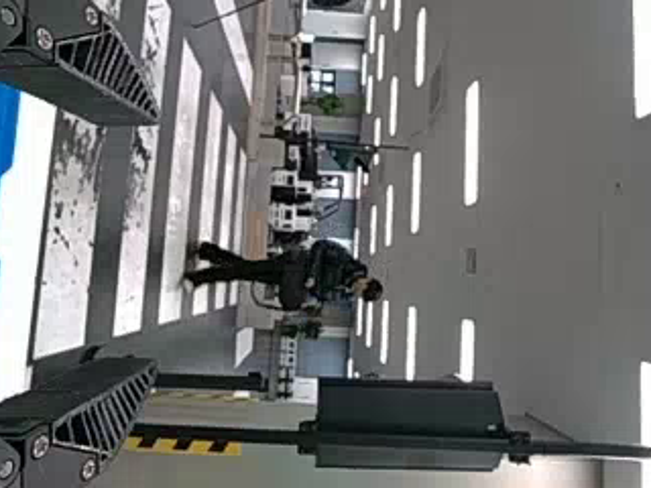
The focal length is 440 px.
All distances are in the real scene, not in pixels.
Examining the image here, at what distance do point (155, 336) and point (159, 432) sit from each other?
1751 millimetres

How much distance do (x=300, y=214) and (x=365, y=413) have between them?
28.887ft

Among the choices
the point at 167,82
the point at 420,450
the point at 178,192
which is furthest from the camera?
the point at 178,192

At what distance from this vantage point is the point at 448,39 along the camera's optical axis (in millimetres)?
5826

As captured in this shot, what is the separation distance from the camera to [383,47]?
31.154ft

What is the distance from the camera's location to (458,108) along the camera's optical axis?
523.4 cm

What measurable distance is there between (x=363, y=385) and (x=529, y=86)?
115.11 inches

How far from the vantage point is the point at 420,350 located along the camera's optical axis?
612.5cm

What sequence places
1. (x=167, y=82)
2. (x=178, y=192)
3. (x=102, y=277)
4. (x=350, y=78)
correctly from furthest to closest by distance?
1. (x=350, y=78)
2. (x=178, y=192)
3. (x=167, y=82)
4. (x=102, y=277)

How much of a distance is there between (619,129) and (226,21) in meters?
4.091

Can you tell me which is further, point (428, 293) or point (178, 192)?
point (428, 293)

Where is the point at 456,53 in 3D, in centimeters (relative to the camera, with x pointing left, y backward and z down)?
(-161.2, -542.2, -234.6)

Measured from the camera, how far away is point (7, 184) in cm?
51.3

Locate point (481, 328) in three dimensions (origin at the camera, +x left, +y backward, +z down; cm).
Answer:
(-144.9, -413.5, 78.9)

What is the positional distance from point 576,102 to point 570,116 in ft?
0.310

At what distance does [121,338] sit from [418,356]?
14.994 feet

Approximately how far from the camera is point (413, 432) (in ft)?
5.363

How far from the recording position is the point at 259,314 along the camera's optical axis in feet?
24.374

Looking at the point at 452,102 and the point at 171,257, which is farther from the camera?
the point at 452,102

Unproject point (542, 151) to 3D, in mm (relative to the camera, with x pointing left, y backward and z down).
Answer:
(-1576, -3222, -675)

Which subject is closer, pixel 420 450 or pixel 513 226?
pixel 420 450

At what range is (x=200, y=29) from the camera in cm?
384.4

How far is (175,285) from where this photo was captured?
3608mm
